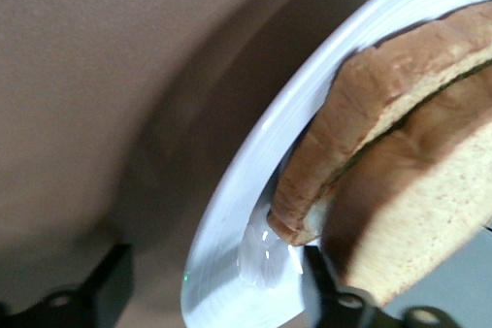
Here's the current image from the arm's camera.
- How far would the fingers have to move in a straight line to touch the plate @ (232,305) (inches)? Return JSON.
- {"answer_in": 0.8}
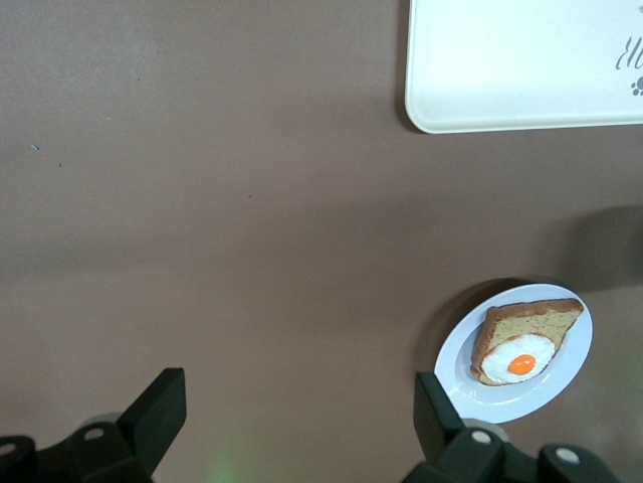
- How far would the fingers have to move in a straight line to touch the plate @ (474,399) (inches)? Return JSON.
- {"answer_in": 17.3}
